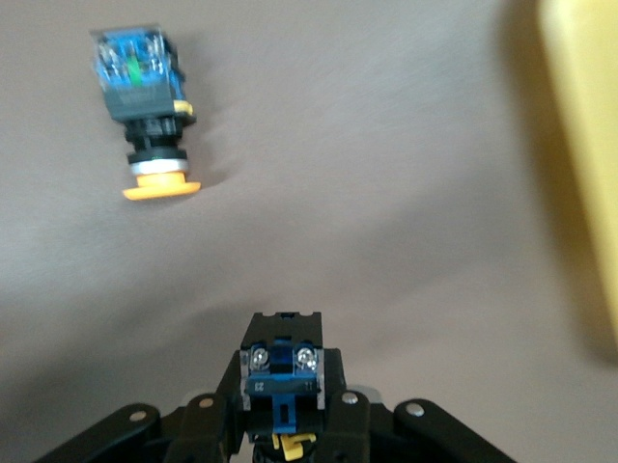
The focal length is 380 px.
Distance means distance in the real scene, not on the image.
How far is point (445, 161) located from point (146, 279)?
19.1 centimetres

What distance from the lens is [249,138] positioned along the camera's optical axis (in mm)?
211

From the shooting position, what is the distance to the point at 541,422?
10.16 inches

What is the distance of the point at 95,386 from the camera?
23.3 cm

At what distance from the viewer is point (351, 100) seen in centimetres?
21.0

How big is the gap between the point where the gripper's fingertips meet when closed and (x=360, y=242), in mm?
92

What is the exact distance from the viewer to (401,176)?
220 millimetres

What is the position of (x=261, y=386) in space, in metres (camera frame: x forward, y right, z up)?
(0.132, -0.018, -0.054)

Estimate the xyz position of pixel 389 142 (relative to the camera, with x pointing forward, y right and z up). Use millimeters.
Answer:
(216, 45, 52)

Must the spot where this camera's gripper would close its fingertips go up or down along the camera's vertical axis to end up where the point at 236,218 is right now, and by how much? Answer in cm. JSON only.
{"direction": "up", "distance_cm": 6.8}

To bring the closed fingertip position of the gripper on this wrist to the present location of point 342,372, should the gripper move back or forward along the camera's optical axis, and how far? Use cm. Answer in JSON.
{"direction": "back", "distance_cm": 2.8}

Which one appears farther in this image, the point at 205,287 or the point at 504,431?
the point at 504,431

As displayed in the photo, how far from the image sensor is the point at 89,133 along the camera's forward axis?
0.20 m

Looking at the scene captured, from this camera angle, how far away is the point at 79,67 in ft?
0.65

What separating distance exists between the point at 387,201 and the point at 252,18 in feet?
0.41

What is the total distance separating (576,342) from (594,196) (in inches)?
4.14

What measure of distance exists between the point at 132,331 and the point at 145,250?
52 mm

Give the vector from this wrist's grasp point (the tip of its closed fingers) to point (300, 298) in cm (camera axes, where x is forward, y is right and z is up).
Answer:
(6.7, 0.4, 1.9)

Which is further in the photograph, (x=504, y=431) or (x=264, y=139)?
(x=504, y=431)

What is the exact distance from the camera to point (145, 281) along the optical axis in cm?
22.3

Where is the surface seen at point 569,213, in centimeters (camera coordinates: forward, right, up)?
(22.8, 15.9, 1.2)

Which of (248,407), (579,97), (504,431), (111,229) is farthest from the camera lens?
(504,431)

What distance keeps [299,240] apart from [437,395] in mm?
142

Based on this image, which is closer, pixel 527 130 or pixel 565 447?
pixel 527 130

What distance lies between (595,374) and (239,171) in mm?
272

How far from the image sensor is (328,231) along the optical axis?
224mm

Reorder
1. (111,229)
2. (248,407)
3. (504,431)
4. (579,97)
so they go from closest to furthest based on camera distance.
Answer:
(248,407), (579,97), (111,229), (504,431)
